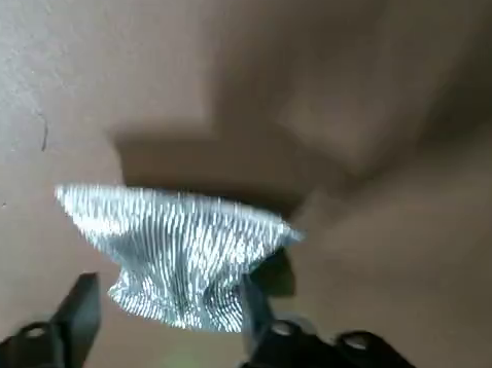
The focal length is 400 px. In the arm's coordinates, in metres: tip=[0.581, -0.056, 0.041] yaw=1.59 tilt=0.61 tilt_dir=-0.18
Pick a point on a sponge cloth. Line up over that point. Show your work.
Sponge cloth: at (182, 245)
Spot straight below the gripper: (172, 286)
Offset right in the image: about 0.004 m
Offset up in the image: about 0.022 m
Image right, in the arm's axes = (cos(yaw), sin(yaw)) = (cos(1.59), sin(1.59)) = (-0.019, 1.000)
Image up, in the arm's axes = (-sin(yaw), cos(yaw)) = (-1.000, -0.019)
Move = offset right * image right + offset up * image up = 0.004 * (-0.019, 1.000) + 0.022 * (-1.000, -0.019) = (-0.022, 0.004) m
Target = tip + move = (0.581, -0.056) + (-0.022, 0.004) = (0.559, -0.052) m
Length of the move = sqrt((-0.022)^2 + 0.004^2) = 0.022 m
Lined up already (within 0.02 m)? 0.022 >= 0.02, so no
